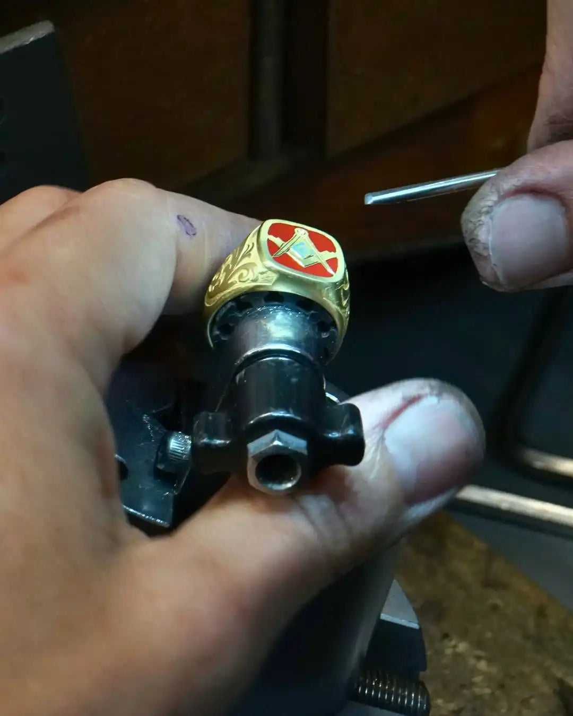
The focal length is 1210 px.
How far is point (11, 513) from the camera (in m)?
0.17
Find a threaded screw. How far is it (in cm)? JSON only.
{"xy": [174, 452], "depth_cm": 20.6}
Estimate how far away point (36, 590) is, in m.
0.17
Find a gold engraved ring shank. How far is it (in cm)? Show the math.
Location: (285, 270)
Opposite edges: (219, 268), (347, 272)
Span in the image = sqrt((347 - 219)^2 + (272 - 268)^2) = 128 px
Actual span ≈ 2.2 cm
Distance = focal length * actual span / span in the image = 1210 * 2.2 / 128 = 20.8 cm
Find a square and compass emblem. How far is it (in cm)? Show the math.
Location: (304, 250)
Opposite edges: (266, 233), (343, 266)
Span in the image = sqrt((343 - 266)^2 + (266 - 233)^2) = 84 px
Actual span ≈ 1.4 cm
Distance = focal length * actual span / span in the image = 1210 * 1.4 / 84 = 20.2 cm
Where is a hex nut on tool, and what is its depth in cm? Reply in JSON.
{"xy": [276, 462], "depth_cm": 18.6}
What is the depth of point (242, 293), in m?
0.20
